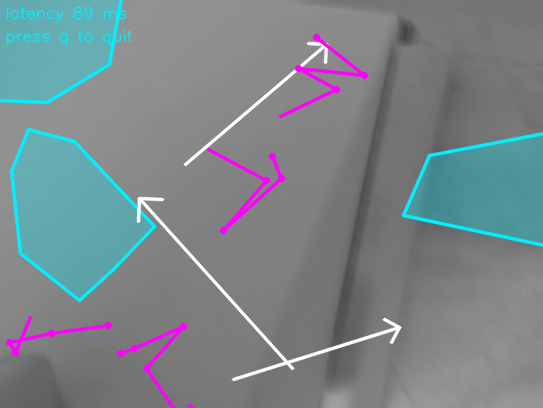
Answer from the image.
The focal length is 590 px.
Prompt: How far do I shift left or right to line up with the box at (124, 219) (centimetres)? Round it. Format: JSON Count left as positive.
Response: {"left_cm": 4}

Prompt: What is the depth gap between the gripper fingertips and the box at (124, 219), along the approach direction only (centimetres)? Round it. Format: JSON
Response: {"value_cm": 3}

